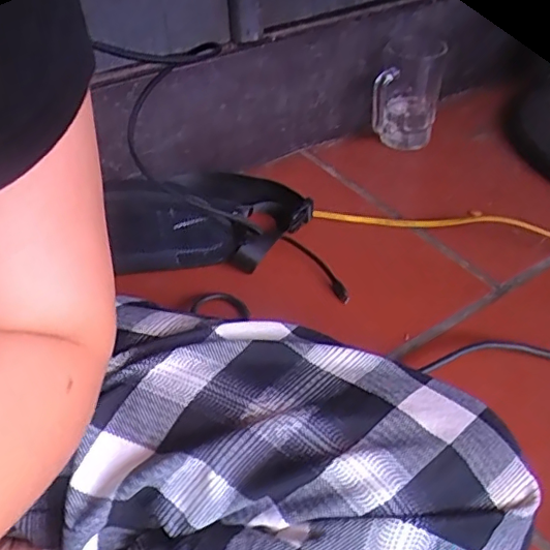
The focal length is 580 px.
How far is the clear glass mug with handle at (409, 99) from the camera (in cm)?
73.0
